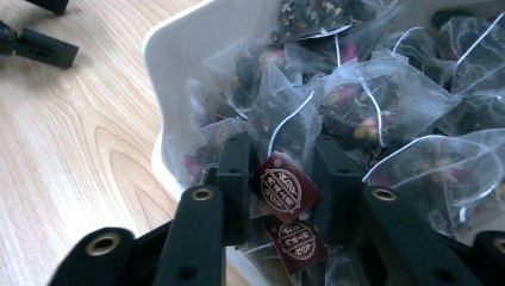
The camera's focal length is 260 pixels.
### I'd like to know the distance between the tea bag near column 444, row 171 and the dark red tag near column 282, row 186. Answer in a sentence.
Measured in 3D, the distance from the tea bag near column 444, row 171 to the dark red tag near column 282, row 186 is 5.7 centimetres.

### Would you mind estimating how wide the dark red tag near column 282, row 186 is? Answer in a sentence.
The breadth of the dark red tag near column 282, row 186 is about 2.0 centimetres.

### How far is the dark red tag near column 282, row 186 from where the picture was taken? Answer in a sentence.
From where the picture was taken, the dark red tag near column 282, row 186 is about 8.2 centimetres away.

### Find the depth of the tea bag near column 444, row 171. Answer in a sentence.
By my estimate, the tea bag near column 444, row 171 is 8.9 centimetres from the camera.

